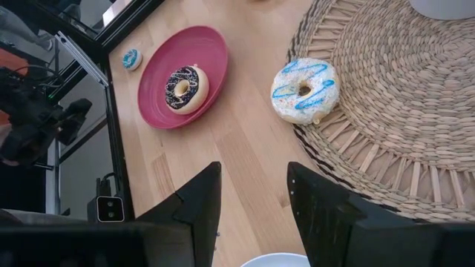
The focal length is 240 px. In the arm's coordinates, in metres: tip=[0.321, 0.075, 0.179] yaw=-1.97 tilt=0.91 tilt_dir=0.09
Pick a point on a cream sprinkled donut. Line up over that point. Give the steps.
Cream sprinkled donut: pixel (304, 92)
Going straight down, the gripper lands at: (335, 207)
Gap right in the image ≈ -0.012 m
Gap up in the image ≈ 0.136 m
Image right, in the arm's axes = (cos(yaw), sin(yaw)) = (cos(-1.97), sin(-1.97)) = (-0.389, -0.921)
Image up, in the arm's axes = (-sin(yaw), cos(yaw)) = (0.921, -0.389)
Move = gap right × image right + gap up × image up = -0.012 × (-0.389, -0.921) + 0.136 × (0.921, -0.389) = (0.130, -0.042) m
Target = tip + move = (0.321, 0.075) + (0.130, -0.042) = (0.451, 0.033) m
Distance to move = √(0.130² + (-0.042)²) = 0.137 m
Lined up before the move (within 0.02 m)? 0.137 ≥ 0.02, so no
